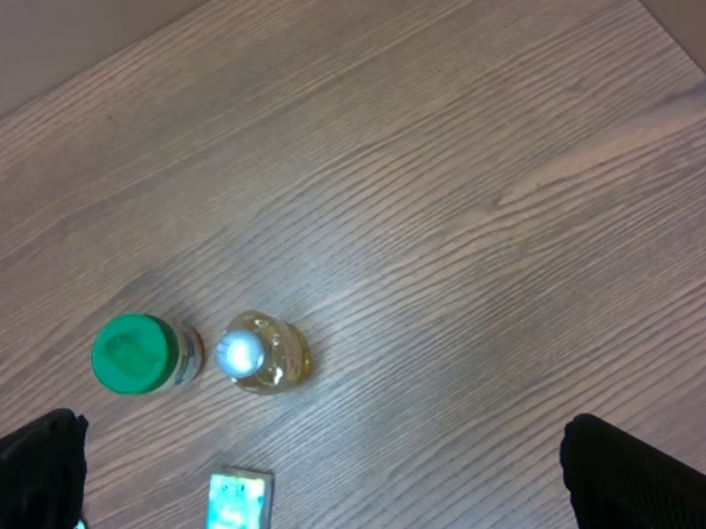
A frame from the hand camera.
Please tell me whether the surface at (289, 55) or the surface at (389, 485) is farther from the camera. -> surface at (289, 55)
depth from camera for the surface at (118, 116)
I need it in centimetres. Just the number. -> 52
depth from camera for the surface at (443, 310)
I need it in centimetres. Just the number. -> 46
